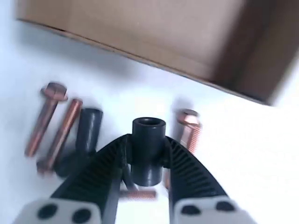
[request] In the real world, how wide is the black cylindrical sleeve near (148, 128)?
[reply] 1.9 centimetres
[request] The black cylindrical sleeve near (148, 128) — how long is it?
[reply] 4.3 centimetres
